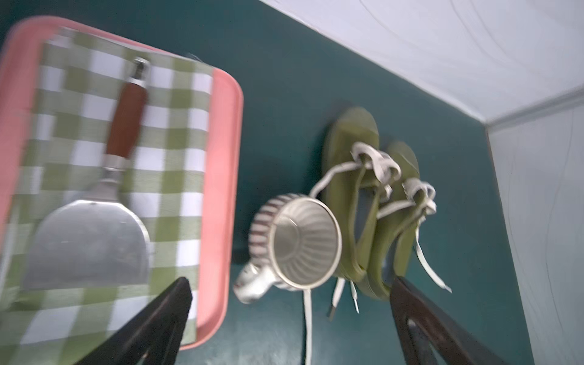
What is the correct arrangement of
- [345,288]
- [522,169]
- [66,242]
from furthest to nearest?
[522,169] → [345,288] → [66,242]

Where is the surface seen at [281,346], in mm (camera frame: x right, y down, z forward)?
(-10, 196, 253)

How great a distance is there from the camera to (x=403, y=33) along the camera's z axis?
398 millimetres

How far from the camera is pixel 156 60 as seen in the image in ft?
0.778

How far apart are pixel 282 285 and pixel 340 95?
1.043 feet

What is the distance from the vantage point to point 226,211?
9.78 inches

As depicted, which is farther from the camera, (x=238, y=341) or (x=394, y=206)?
(x=394, y=206)

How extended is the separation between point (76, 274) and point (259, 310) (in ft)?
0.590

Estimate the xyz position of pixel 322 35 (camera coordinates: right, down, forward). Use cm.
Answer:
(6.4, -25.6, 39.4)

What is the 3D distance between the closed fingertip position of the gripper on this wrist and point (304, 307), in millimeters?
214

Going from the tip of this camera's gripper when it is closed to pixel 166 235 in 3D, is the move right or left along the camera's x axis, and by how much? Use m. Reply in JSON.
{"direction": "left", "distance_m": 0.125}

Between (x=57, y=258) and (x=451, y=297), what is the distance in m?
0.597

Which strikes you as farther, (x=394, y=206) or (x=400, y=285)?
(x=394, y=206)

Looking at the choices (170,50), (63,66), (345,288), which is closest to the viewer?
(63,66)

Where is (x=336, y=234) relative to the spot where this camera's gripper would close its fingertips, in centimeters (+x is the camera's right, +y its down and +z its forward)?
(5.3, 1.0, 13.3)

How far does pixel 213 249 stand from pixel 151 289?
0.063m

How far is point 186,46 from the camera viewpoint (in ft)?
0.900

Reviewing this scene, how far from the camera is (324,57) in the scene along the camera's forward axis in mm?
383

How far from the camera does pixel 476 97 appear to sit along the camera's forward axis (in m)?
0.585

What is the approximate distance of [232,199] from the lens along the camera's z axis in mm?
254

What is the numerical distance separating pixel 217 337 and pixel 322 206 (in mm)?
179

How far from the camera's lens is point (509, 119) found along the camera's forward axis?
0.639 m

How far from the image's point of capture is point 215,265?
231mm

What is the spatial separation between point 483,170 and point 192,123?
0.760 m

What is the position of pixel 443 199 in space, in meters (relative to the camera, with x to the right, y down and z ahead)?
(0.351, 0.047, 0.465)

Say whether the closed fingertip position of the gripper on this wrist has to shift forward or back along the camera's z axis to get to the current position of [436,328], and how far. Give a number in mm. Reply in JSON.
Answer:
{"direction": "back", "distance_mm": 27}

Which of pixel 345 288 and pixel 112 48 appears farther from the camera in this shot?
pixel 345 288
